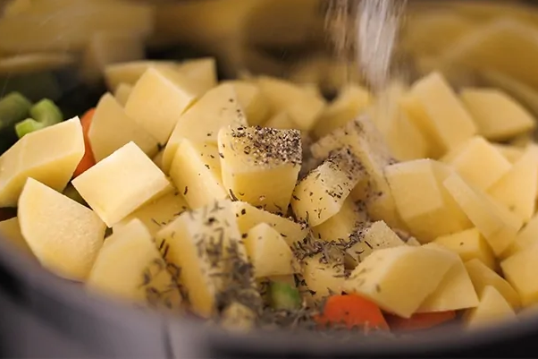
**Before I do anything, I need to know how wide the diced potato at x=399, y=277 is. Report lengths in cm.**
2.0

**What is the real-world size of the diced potato at x=399, y=277 at its longest? Report lengths in cm.**
3.2

